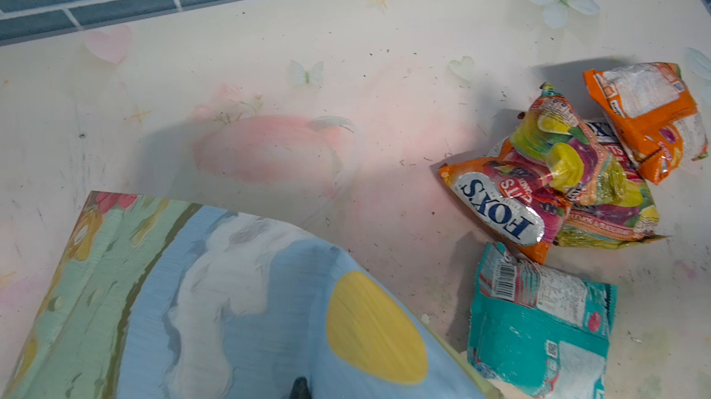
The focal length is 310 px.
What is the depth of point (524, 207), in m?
0.296
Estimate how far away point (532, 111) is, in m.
0.308
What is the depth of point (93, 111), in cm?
33.8
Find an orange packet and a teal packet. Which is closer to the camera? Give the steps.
Orange packet: pixel (645, 98), depth ~ 33.2 cm
Teal packet: pixel (541, 314), depth ~ 28.0 cm
Compare the depths: 28.0 < 33.2
Answer: teal packet
